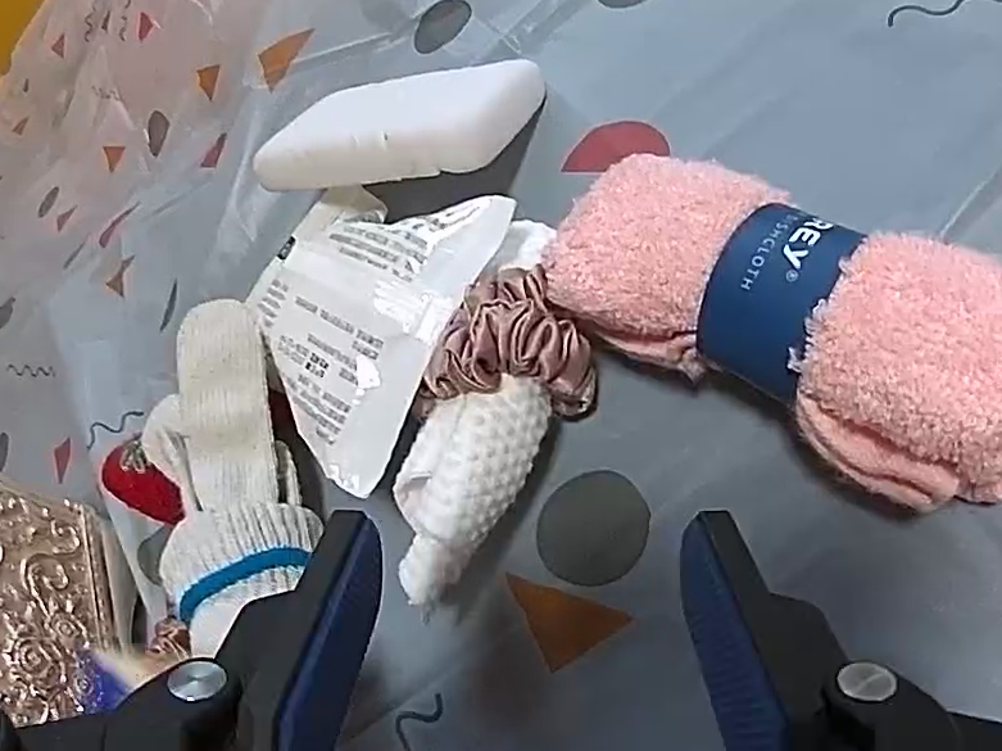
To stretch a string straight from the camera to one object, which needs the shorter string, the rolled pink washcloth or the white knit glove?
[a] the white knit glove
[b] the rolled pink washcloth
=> b
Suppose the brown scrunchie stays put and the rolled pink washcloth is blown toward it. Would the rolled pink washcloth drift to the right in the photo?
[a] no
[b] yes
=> a
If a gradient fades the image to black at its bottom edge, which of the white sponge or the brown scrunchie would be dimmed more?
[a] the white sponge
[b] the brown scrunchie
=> b
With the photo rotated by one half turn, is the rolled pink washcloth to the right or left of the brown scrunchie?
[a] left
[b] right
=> a
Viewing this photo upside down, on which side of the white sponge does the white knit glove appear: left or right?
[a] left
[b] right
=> b
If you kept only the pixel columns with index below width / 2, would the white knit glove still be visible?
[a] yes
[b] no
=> a
